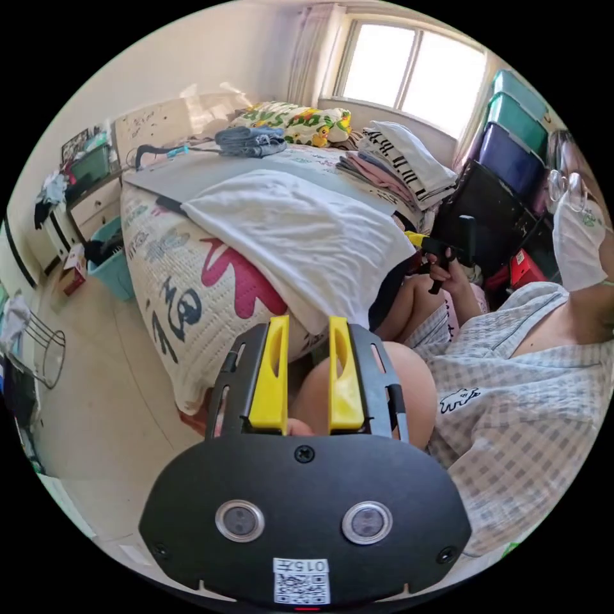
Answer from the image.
Operator: Please verify whether the lens is less than 0.4 metres from the point at (160, 249). (Y/N)
Robot: Y
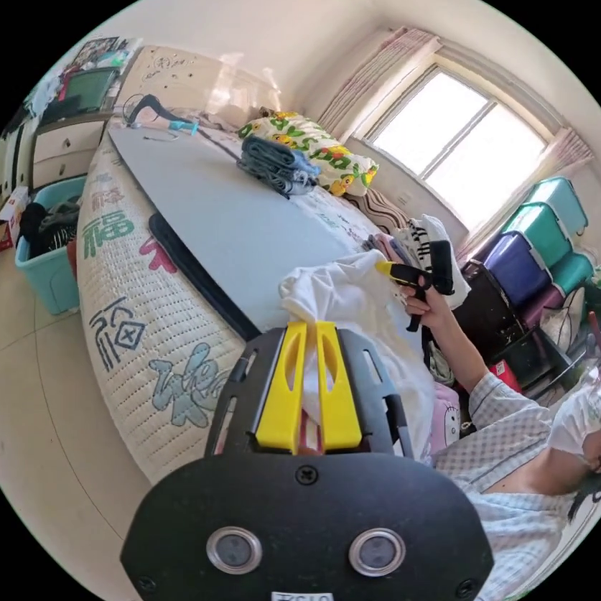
Operator: Please verify whether the lens is less than 0.85 metres from the point at (197, 205). (Y/N)
Robot: Y
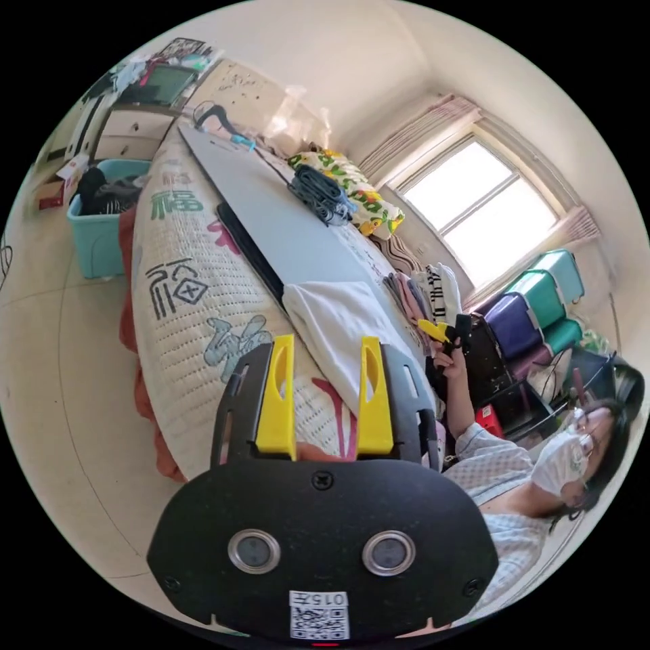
Operator: Please verify whether the lens is less than 2 metres from the point at (477, 299). (Y/N)
Robot: Y
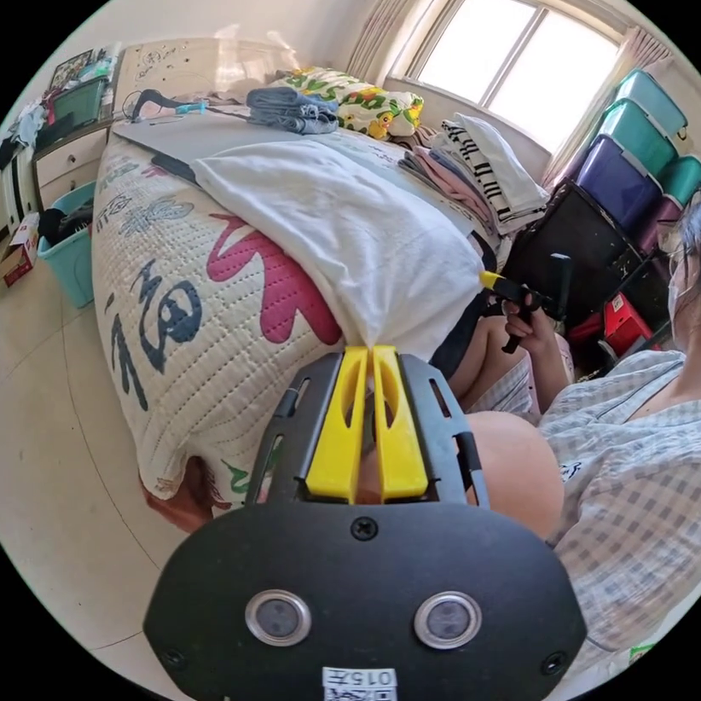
Operator: Please verify whether the lens is less than 0.4 metres from the point at (256, 270). (Y/N)
Robot: Y
